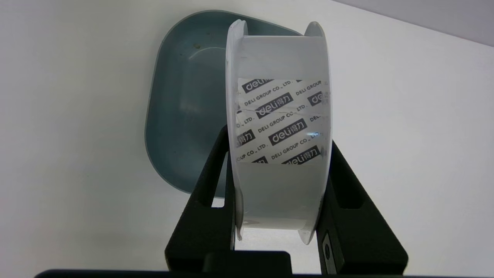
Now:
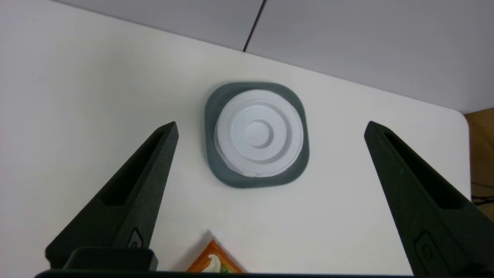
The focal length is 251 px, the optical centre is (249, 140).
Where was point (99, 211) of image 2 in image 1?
on the gripper
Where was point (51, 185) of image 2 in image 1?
out of view
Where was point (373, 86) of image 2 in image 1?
[426, 24]
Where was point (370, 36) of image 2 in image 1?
out of view
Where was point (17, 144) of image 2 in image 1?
out of view
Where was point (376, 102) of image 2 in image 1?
[428, 50]
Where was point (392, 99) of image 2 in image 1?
[451, 44]
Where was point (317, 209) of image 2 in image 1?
hidden
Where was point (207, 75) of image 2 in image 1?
[154, 11]
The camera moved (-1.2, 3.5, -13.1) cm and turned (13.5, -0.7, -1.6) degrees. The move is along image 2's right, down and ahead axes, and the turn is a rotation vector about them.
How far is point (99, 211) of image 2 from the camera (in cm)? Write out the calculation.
Same point in image 1: it moves with the camera, so can't triangulate
Depth ≈ 7.0 cm
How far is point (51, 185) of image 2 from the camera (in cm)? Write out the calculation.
Same point in image 1: out of view, so can't triangulate
Depth ≈ 27.7 cm
